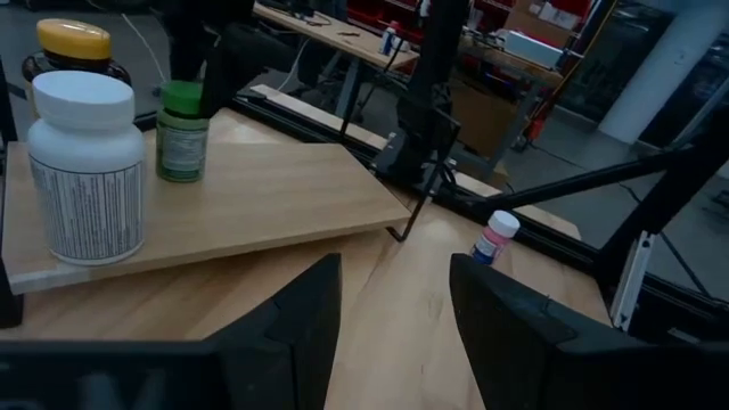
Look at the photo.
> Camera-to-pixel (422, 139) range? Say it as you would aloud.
fifty-nine centimetres
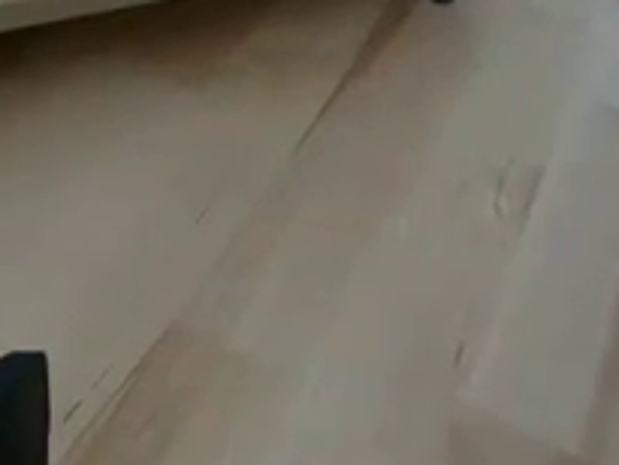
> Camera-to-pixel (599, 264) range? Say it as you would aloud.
thirty-seven centimetres
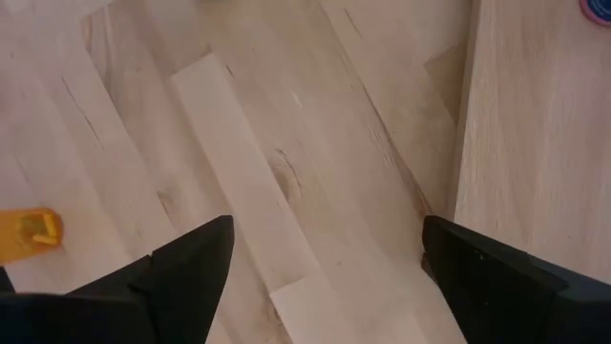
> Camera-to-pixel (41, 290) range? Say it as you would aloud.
twenty-five centimetres
